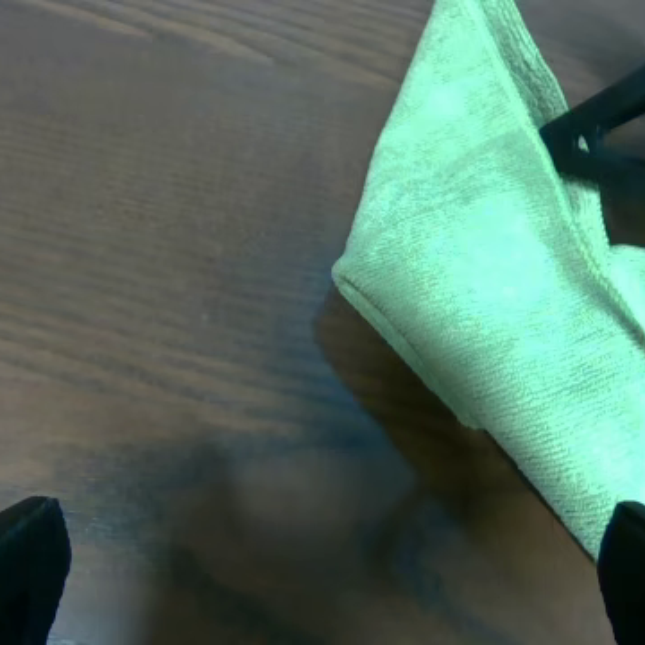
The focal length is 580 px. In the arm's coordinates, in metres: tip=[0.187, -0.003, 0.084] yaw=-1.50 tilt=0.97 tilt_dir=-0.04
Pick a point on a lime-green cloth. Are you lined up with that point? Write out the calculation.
Lime-green cloth: at (588, 346)
Where the gripper would land if lowered straight down: (274, 582)
Offset right in the image ~ 0.089 m
Offset up in the image ~ 0.064 m
Image right, in the arm's axes = (cos(yaw), sin(yaw)) = (cos(-1.50), sin(-1.50)) = (0.071, -0.997)
Image up, in the arm's axes = (-sin(yaw), cos(yaw)) = (0.997, 0.071)
Move = offset right * image right + offset up * image up = 0.089 * (0.071, -0.997) + 0.064 * (0.997, 0.071) = (0.070, -0.084) m
New position = tip + move = (0.187, -0.003) + (0.070, -0.084) = (0.257, -0.087) m
Length of the move = sqrt(0.070**2 + (-0.084)**2) = 0.109 m
Lined up (within 0.02 m)? 0.109 >= 0.02, so no
